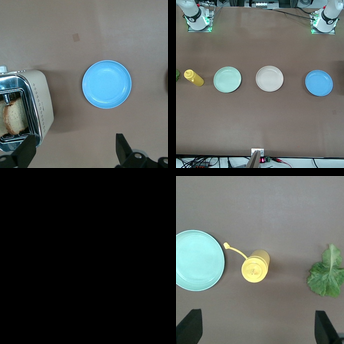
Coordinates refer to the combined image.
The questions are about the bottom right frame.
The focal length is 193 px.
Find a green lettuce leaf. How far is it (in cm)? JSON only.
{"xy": [327, 277], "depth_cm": 60.4}
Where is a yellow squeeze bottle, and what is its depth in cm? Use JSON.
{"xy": [254, 266], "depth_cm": 45.3}
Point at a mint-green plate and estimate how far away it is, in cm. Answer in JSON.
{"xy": [194, 260], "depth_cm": 63.2}
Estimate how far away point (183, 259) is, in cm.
63.2
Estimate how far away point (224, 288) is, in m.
0.644
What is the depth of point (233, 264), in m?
0.633
